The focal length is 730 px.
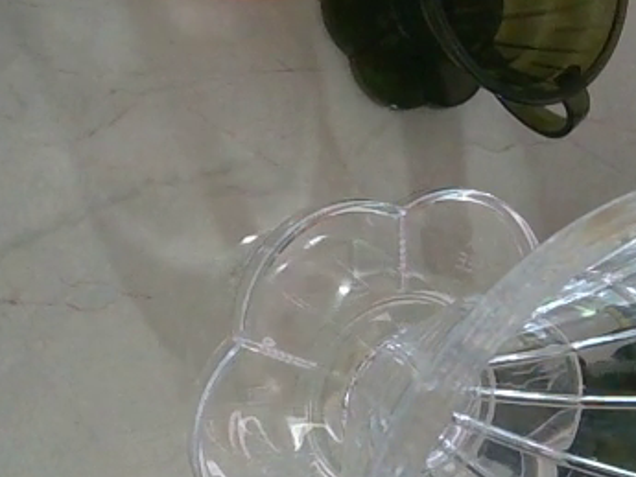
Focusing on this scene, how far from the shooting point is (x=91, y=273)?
0.285 m

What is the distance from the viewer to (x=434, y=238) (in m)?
0.317

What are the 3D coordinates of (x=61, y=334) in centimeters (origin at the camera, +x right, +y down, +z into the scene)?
(-9.9, 3.7, 28.0)

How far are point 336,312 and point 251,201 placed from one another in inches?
2.64

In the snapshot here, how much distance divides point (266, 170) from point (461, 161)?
105 millimetres

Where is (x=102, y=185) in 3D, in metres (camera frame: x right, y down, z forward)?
(-0.084, -0.020, 0.286)

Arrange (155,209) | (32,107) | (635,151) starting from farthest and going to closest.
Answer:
(635,151), (155,209), (32,107)

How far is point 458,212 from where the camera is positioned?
32.5cm

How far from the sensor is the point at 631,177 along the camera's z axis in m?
0.419

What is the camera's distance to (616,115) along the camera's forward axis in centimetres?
41.2

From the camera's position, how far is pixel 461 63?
262 mm

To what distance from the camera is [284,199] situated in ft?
1.054

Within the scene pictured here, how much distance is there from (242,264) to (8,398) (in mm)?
106

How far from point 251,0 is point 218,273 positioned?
115mm

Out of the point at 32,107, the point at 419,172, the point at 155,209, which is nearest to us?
the point at 32,107

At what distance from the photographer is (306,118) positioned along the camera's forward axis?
0.325 metres

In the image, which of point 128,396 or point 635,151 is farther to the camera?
point 635,151

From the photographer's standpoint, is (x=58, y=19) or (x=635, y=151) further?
(x=635, y=151)

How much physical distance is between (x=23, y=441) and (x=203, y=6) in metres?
0.186

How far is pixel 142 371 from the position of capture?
0.294m

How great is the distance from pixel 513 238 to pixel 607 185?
0.111 m

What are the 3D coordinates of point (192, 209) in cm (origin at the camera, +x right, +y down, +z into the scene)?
(-5.1, -1.2, 30.2)

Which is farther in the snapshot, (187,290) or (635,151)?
(635,151)
